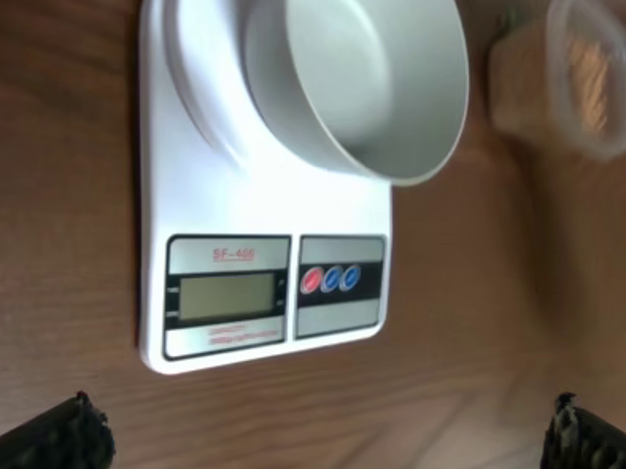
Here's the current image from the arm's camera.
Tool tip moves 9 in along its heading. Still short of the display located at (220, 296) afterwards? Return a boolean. False
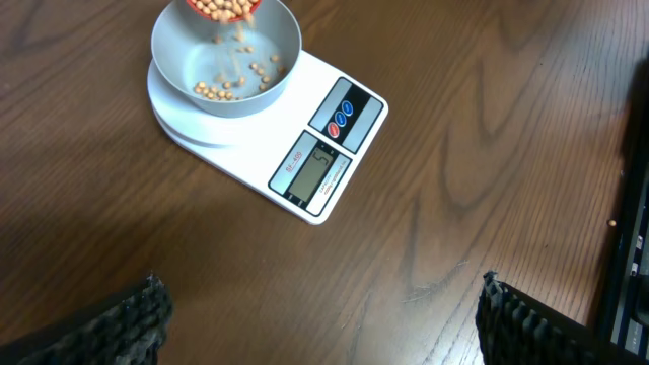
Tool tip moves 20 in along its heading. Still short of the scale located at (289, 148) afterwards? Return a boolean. False
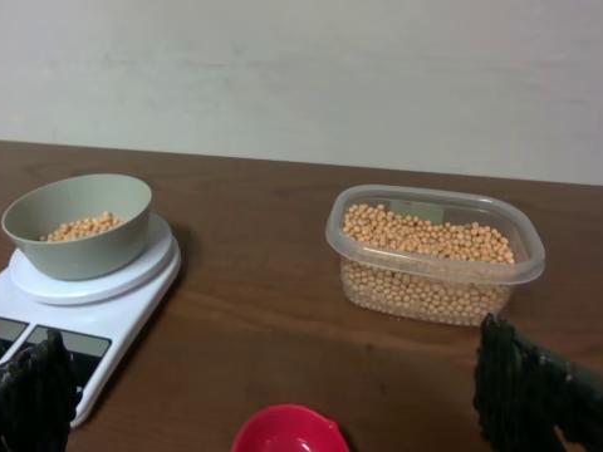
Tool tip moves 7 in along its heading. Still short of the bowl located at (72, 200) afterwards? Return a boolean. True
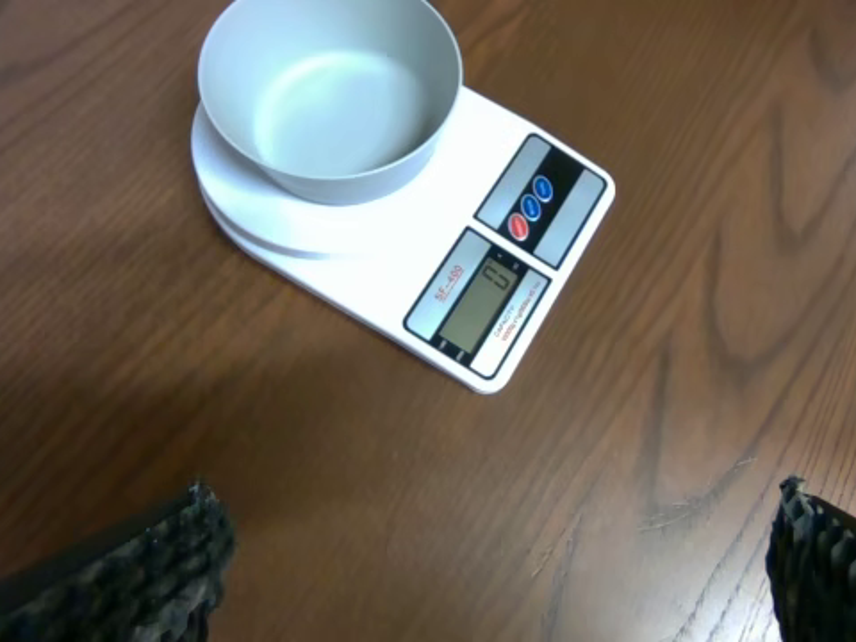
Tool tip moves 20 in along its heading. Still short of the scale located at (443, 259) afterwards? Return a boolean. False
